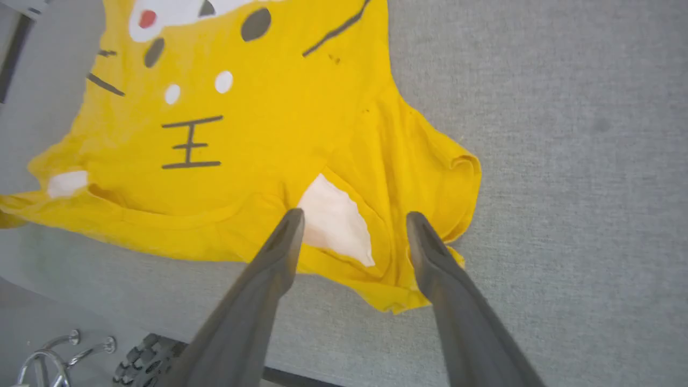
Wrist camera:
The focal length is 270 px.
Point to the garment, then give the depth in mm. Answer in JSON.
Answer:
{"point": [257, 134], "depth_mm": 195}
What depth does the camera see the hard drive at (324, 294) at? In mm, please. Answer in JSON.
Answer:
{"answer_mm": null}
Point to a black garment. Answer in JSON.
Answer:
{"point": null}
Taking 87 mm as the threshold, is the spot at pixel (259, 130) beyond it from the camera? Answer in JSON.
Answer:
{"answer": true}
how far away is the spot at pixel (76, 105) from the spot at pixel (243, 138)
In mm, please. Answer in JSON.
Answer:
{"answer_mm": 241}
